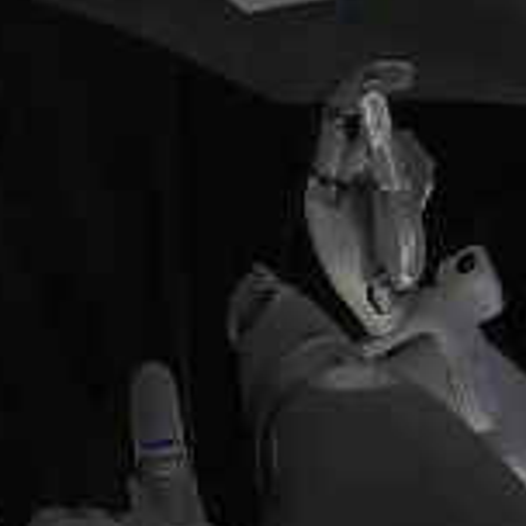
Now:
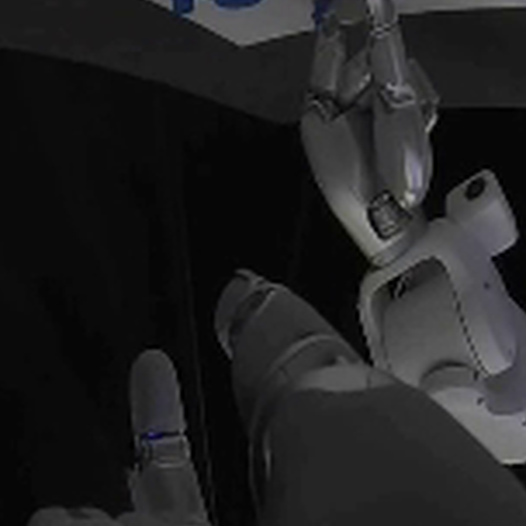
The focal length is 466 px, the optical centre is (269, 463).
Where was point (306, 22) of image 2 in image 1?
out of view
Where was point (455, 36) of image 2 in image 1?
[462, 20]
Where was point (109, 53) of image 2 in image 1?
[112, 9]
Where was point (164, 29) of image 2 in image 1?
out of view
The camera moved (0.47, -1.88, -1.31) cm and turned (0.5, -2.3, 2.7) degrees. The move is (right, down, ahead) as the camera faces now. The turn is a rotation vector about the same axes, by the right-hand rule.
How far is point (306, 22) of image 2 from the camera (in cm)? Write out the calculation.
Same point in image 1: out of view, so can't triangulate
Depth ≈ 36.0 cm
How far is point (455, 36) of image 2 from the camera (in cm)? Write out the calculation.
Same point in image 1: (462, 20)
Lens distortion: too large to triangulate
Depth ≈ 37.9 cm
